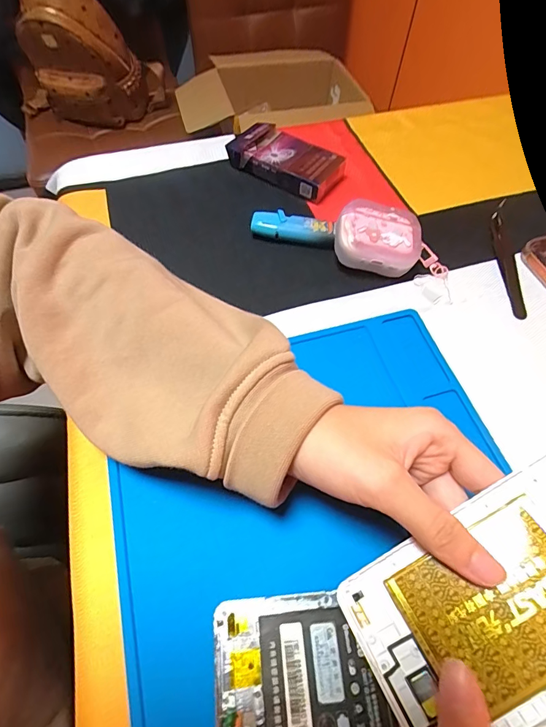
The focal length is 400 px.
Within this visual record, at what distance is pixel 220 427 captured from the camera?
0.185 m

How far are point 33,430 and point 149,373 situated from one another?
0.304 m

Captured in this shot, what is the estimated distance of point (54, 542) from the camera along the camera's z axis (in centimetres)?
49.8

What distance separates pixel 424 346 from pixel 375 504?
0.491ft

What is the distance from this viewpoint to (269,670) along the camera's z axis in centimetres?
18.3

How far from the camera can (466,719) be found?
5.45 inches

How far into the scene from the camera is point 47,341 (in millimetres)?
222

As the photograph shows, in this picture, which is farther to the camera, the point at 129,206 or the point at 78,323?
the point at 129,206

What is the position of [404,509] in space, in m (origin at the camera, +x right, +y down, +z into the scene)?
(0.054, 0.060, 0.163)

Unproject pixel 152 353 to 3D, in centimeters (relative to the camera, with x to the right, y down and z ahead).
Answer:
(-6.7, -0.5, 22.0)

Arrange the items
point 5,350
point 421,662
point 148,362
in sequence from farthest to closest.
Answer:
point 5,350, point 148,362, point 421,662

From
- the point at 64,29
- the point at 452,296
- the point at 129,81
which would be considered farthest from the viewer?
the point at 129,81

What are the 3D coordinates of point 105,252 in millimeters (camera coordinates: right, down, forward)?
(-105, -70, 248)

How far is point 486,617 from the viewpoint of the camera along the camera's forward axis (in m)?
0.158

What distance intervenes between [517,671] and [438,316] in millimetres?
215

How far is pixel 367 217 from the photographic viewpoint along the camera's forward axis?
0.301 metres

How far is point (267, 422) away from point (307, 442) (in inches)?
0.81

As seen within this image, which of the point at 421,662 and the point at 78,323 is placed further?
the point at 78,323

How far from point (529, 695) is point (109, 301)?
0.261m

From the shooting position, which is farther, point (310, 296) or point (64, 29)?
point (64, 29)

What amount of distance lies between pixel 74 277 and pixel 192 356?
0.299ft

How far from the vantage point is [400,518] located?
16.5 centimetres

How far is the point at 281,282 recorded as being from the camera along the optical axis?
1.047ft
